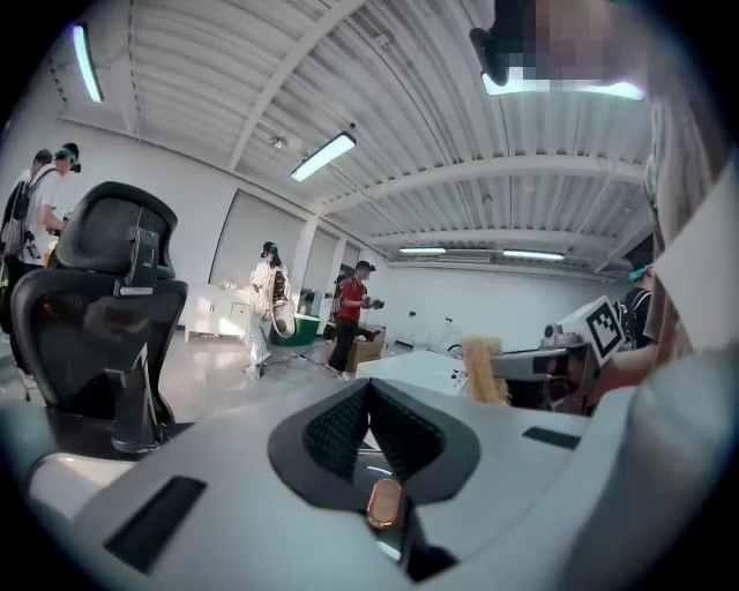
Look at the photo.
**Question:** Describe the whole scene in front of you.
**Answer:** You are in a large white room with a ribbed ceiling, bright strip lights and a shiny grey floor. Several people are standing around the room, some wearing gear on their heads, and there is a black office chair on the left. On the right, a tan bristly object sits near a device with a black-and-white square marker, while your own gripper fills the foreground.

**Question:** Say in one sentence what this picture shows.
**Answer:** A fisheye view from a gripper shows a bright white workshop-like room with several people standing around, an office chair on the left and a corrugated ceiling above.

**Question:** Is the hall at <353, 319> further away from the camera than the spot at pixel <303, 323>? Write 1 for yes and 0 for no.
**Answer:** 0

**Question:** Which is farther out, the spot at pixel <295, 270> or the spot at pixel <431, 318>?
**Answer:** The spot at pixel <431, 318>.

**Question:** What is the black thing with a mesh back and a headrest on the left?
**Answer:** It is an office chair.

